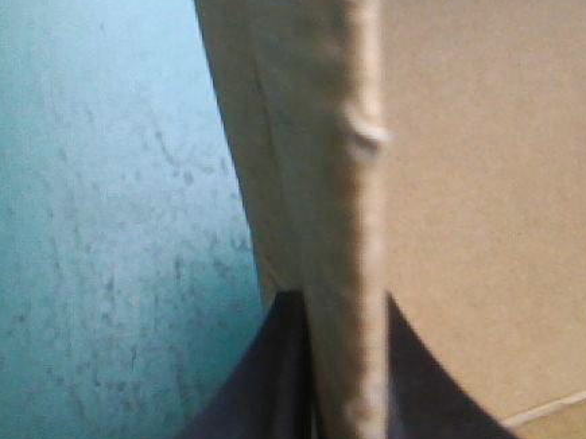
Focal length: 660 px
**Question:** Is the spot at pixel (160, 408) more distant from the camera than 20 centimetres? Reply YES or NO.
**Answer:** YES.

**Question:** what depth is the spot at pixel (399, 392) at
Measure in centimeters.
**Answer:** 8.4

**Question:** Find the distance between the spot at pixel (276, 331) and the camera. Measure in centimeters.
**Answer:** 10.2

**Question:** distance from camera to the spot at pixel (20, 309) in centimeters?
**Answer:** 32.4

